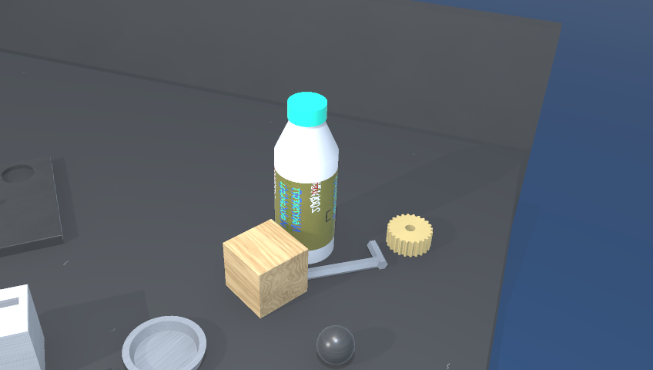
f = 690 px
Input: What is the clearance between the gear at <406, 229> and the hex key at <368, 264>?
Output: 1.0cm
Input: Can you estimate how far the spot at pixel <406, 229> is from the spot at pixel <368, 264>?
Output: 5.3cm
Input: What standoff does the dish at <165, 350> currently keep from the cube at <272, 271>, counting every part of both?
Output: 4.4cm
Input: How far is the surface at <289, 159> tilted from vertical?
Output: 23°
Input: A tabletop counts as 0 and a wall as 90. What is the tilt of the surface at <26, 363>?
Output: 90°
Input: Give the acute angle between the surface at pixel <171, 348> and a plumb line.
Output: 90°
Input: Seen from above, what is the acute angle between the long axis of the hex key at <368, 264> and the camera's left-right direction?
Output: 16°
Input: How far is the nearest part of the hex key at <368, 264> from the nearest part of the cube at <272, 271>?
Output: 0.7cm
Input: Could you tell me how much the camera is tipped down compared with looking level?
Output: 36°
